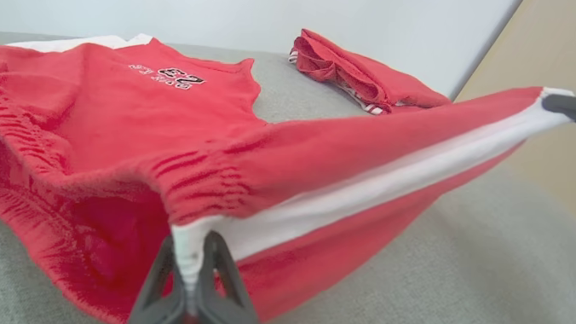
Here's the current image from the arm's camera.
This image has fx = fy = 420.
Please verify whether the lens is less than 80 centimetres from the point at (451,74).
nope

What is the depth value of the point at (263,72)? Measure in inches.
~20 inches

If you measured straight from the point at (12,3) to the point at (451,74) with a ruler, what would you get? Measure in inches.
~45 inches

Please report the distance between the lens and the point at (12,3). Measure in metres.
~0.50 metres

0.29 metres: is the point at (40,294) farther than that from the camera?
nope

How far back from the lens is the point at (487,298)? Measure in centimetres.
~34 centimetres

